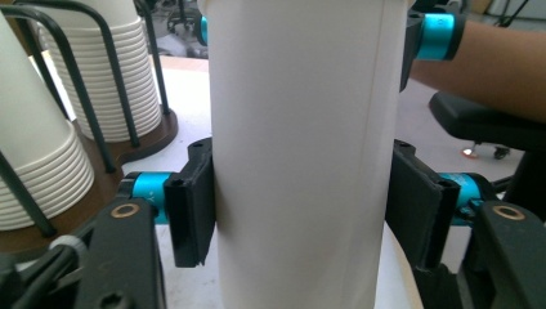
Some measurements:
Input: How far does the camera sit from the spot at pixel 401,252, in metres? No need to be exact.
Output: Depth: 0.20 m.
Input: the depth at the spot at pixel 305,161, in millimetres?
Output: 72 mm.
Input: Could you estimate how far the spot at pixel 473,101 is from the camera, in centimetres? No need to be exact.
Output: Depth: 29 cm.
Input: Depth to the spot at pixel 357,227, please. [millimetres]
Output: 80 mm or so.
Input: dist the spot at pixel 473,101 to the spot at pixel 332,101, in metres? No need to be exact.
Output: 0.30 m or so.
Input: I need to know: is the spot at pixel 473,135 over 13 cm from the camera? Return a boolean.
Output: true
